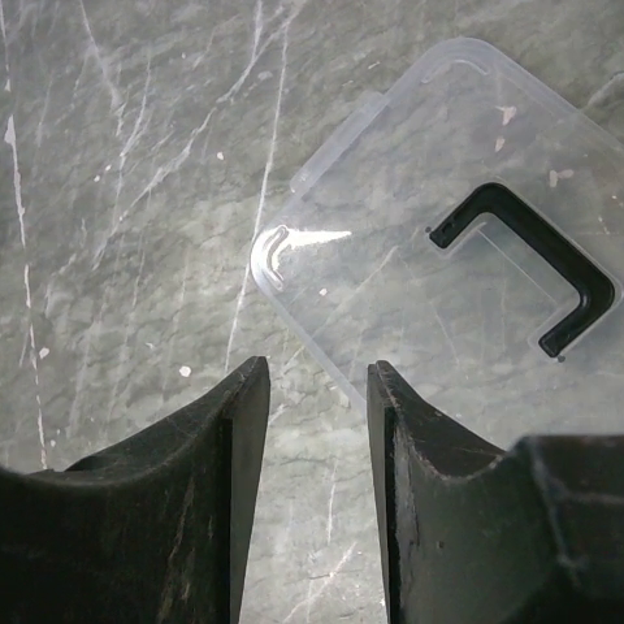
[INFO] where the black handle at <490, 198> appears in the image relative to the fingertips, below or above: Above.
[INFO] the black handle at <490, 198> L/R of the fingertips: Right.
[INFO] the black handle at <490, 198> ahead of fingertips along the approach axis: 0.106m.
